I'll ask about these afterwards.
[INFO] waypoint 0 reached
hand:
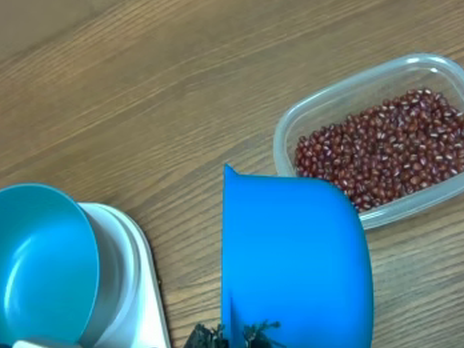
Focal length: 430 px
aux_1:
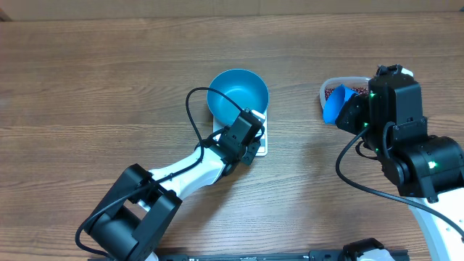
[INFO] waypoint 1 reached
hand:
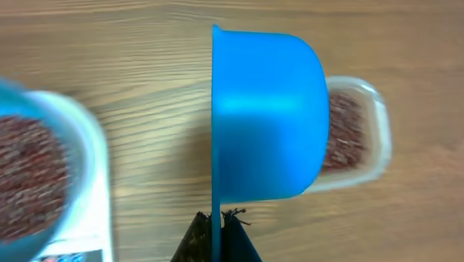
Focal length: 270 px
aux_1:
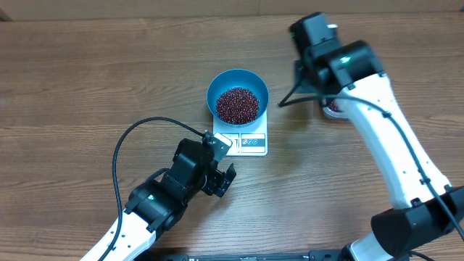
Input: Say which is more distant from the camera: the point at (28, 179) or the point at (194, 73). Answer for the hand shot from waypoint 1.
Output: Of the two, the point at (28, 179) and the point at (194, 73), the farther is the point at (194, 73).
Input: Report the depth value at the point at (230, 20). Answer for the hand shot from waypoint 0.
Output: The point at (230, 20) sits 504mm from the camera.
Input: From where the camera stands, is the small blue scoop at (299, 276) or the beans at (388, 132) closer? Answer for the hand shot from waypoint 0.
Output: Of the beans at (388, 132) and the small blue scoop at (299, 276), the one nearer the lens is the small blue scoop.
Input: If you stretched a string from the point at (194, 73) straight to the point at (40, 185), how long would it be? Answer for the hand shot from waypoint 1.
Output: Measured point to point, the point at (194, 73) and the point at (40, 185) are 203mm apart.
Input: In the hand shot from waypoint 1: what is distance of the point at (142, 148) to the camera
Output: The z-distance from the camera to the point at (142, 148) is 316mm.
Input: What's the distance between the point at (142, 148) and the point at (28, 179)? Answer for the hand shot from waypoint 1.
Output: The distance of the point at (142, 148) from the point at (28, 179) is about 115mm.
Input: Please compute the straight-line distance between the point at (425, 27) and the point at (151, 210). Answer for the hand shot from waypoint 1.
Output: The 3D distance between the point at (425, 27) and the point at (151, 210) comes to 462mm.
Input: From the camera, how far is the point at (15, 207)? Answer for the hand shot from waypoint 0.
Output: From the lens, the point at (15, 207) is about 394mm away.
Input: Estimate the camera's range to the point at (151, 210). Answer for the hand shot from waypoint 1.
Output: The distance from the camera to the point at (151, 210) is 314mm.
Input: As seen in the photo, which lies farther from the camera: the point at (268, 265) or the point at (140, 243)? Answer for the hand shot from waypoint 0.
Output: Of the point at (268, 265) and the point at (140, 243), the one farther from the camera is the point at (140, 243).
